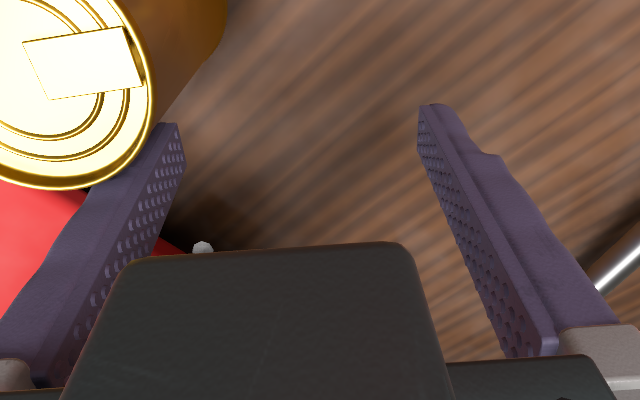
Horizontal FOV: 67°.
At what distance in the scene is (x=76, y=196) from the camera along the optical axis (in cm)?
21.3

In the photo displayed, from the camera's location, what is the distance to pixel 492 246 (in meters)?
0.100

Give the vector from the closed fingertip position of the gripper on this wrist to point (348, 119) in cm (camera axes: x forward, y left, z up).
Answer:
(6.6, -2.1, 1.7)

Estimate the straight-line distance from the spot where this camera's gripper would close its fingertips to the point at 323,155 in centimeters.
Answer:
7.8

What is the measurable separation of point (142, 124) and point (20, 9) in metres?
0.035

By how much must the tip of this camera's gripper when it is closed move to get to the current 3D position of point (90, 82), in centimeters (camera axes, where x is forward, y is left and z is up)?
(-5.3, 4.7, 0.5)

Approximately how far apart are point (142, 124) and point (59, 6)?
0.031m

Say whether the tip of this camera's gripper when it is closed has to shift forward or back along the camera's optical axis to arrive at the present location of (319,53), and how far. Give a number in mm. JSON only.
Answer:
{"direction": "forward", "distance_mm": 46}

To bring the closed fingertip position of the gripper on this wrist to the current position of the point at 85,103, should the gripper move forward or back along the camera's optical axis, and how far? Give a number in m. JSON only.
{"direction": "back", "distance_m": 0.048}

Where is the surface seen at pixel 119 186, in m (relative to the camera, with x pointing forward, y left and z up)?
(0.127, 0.052, 0.004)

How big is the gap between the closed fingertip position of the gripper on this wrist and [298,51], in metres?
0.063

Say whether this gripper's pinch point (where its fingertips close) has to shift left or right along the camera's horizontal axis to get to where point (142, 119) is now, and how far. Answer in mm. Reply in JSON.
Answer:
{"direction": "left", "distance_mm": 37}

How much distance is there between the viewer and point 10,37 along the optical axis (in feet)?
0.363

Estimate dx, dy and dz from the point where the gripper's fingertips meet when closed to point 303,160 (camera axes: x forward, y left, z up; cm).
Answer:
(7.9, 0.1, -0.2)

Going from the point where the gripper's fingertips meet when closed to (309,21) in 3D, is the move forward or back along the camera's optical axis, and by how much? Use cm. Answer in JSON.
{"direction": "forward", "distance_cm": 3.8}

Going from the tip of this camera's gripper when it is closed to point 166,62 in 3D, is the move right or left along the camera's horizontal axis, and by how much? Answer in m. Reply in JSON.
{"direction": "left", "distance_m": 0.032}

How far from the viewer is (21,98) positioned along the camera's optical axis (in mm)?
118

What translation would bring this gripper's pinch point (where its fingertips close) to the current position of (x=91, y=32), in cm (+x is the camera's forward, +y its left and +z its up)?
(-5.9, 4.4, 1.5)

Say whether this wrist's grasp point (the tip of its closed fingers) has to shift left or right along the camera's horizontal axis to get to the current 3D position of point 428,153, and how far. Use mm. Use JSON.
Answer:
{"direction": "right", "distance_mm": 41}

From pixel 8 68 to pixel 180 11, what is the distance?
47 millimetres
